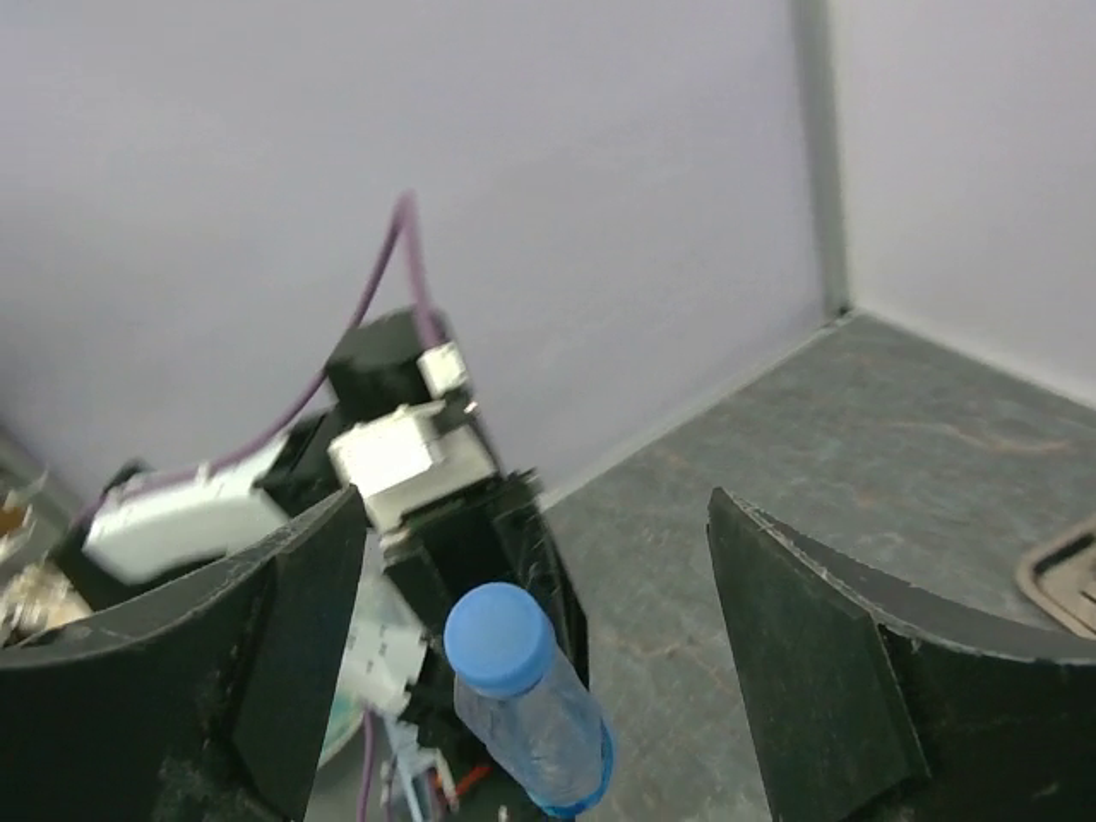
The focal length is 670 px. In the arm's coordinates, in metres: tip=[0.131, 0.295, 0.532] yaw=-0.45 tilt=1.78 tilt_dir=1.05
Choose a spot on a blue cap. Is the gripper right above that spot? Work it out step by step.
Blue cap: at (500, 637)
Going straight down, the gripper lands: below the image
Gap right in the image ≈ -0.038 m
Gap up in the image ≈ 0.024 m
Image right, in the arm's axes = (cos(yaw), sin(yaw)) = (cos(-0.45), sin(-0.45)) = (0.900, -0.435)
Image up, in the arm's axes = (-sin(yaw), cos(yaw)) = (0.435, 0.900)
Move = gap right × image right + gap up × image up = -0.038 × (0.900, -0.435) + 0.024 × (0.435, 0.900) = (-0.024, 0.038) m
Goal = tip + move = (0.131, 0.295) + (-0.024, 0.038) = (0.107, 0.333) m
Length of the move = √((-0.024)² + 0.038²) = 0.045 m
Lined up (within 0.02 m)? 0.045 ≥ 0.02, so no
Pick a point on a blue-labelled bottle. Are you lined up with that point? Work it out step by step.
Blue-labelled bottle: at (523, 701)
Going straight down, the gripper lands: below the image
Gap right in the image ≈ -0.040 m
Gap up in the image ≈ 0.015 m
Image right, in the arm's axes = (cos(yaw), sin(yaw)) = (cos(-0.45), sin(-0.45)) = (0.900, -0.435)
Image up, in the arm's axes = (-sin(yaw), cos(yaw)) = (0.435, 0.900)
Move = gap right × image right + gap up × image up = -0.040 × (0.900, -0.435) + 0.015 × (0.435, 0.900) = (-0.029, 0.031) m
Goal = tip + move = (0.131, 0.295) + (-0.029, 0.031) = (0.102, 0.326) m
Length of the move = √((-0.029)² + 0.031²) = 0.042 m
Lined up (within 0.02 m)? 0.042 ≥ 0.02, so no
